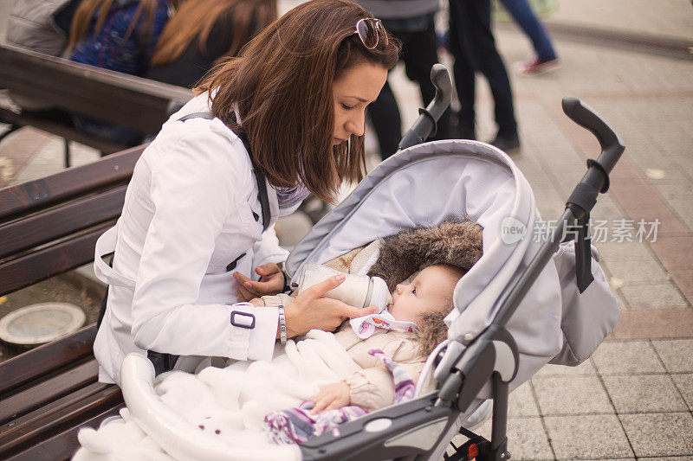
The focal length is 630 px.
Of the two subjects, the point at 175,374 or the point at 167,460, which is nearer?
the point at 167,460

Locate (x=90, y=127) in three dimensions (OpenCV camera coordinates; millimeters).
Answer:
(-1432, -577, 3545)

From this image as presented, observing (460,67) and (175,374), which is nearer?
(175,374)

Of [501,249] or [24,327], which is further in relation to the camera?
[24,327]

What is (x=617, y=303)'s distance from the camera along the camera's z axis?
1832 millimetres

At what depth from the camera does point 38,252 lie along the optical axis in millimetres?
2242

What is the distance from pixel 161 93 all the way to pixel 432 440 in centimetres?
204

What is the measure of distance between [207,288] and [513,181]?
3.32 ft

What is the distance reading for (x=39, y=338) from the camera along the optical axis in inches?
119

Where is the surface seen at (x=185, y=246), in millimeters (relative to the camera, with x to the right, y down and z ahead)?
(-412, 42, 1625)

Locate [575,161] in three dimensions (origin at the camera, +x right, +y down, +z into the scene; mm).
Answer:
(1775, -537, 4906)

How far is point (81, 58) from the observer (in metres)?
3.26

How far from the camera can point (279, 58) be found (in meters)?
1.73

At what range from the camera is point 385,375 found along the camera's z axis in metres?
1.66

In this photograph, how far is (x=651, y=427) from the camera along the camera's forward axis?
101 inches

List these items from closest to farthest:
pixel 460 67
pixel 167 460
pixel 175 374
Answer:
pixel 167 460, pixel 175 374, pixel 460 67

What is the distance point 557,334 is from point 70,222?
65.1 inches

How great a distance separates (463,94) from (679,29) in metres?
4.65

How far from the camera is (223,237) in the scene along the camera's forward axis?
190cm

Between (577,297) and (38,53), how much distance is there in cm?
297

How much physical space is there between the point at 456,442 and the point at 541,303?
1.15m

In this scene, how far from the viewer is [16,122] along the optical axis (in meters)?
3.93

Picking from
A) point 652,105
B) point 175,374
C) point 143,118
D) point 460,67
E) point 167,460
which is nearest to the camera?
point 167,460
